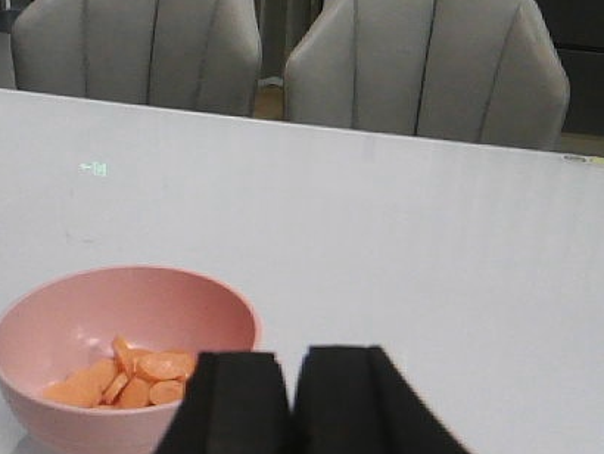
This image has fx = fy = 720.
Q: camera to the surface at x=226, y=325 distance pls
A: 41 cm
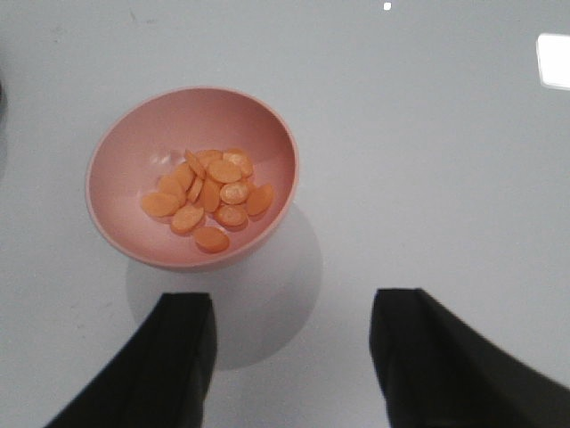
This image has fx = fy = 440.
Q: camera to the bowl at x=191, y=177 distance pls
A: 33 cm
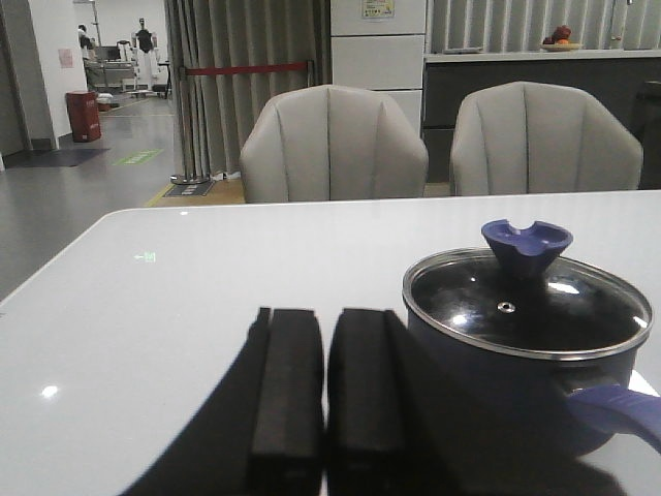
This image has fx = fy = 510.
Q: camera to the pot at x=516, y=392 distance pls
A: 32 cm
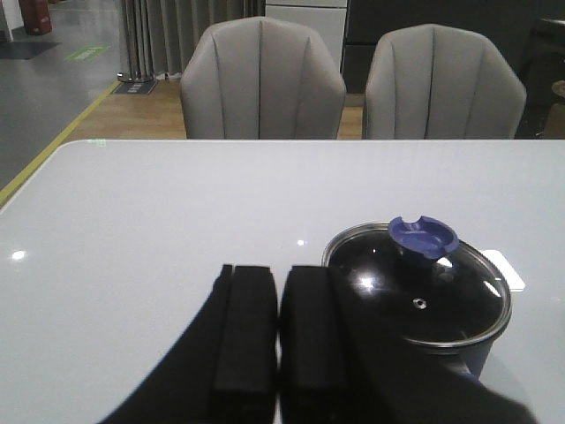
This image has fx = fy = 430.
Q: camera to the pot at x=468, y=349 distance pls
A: 35 cm
